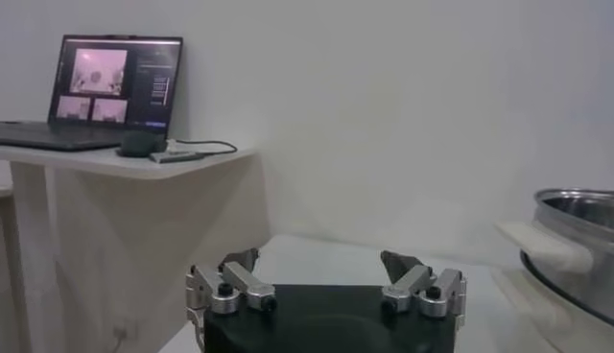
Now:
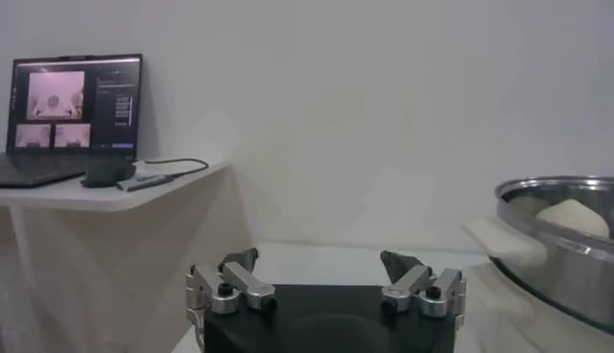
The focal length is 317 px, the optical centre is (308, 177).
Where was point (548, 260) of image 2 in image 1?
[594, 266]
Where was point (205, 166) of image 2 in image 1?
[234, 149]
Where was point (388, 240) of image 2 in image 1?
[408, 244]
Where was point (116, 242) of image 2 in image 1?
[138, 218]
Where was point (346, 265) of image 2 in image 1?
[364, 263]
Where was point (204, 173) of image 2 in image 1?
[232, 156]
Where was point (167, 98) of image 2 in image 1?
[202, 82]
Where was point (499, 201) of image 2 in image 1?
[538, 205]
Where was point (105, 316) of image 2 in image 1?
[120, 290]
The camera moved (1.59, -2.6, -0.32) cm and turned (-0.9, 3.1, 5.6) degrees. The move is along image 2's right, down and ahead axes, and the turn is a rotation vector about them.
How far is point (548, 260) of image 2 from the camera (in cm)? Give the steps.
Same point in image 1: (594, 266)
Lens distortion: small
With the camera's turn undone = (594, 266) rotated by (0.9, -3.1, -5.6) degrees = (570, 231)
Parallax in y = 231 - 260 = -29 px
Pixels from centre = 231 - 177 = 54 px
Depth = (focal length * move down - pixels from centre * move ahead) / parallax = (317 * (-2.6) - 54 * (-0.32)) / (-29) = (-824.2 - (-17.28)) / (-29) = -806.92 / (-29) = 27.8 cm
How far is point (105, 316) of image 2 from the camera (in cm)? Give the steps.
Same point in image 1: (120, 290)
Lens distortion: small
With the camera's turn undone = (120, 290) rotated by (0.9, -3.1, -5.6) degrees = (110, 307)
Parallax in y = 307 - 316 = -9 px, too small to triangulate
Depth ≈ 92.6 cm
